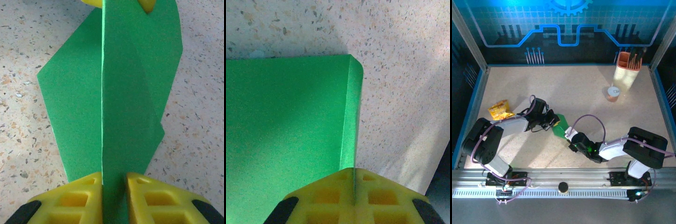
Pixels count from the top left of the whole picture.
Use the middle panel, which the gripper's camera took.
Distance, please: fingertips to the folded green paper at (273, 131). 5.2 cm.
